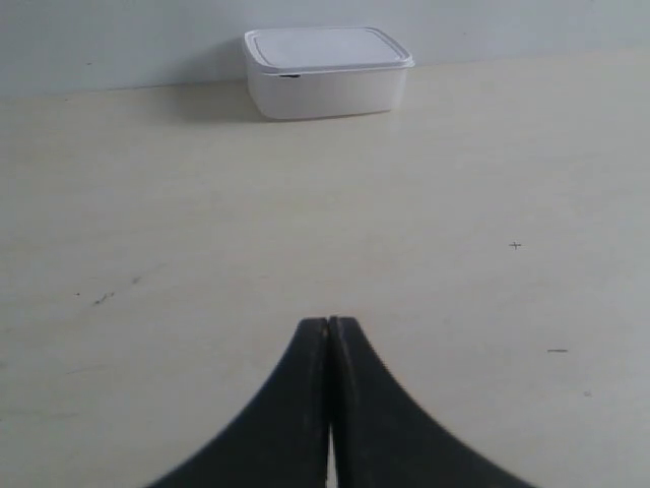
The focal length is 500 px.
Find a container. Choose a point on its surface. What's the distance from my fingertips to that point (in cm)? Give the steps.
Where the fingertips would meet: at (330, 354), depth ≈ 12.0 cm
Container: at (315, 71), depth ≈ 53.4 cm
Ahead = object depth - fingertip depth = 53.4 - 12.0 = 41.4 cm
Right of the fingertips ≈ -1.0 cm
Down from the fingertips ≈ -19.1 cm
Total distance = sqrt(ahead^2 + right^2 + down^2) = sqrt(41.4^2 + (-1.0)^2 + (-19.1)^2) = 45.6 cm
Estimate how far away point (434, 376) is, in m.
0.309
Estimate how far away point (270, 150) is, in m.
0.513
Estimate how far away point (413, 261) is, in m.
0.391
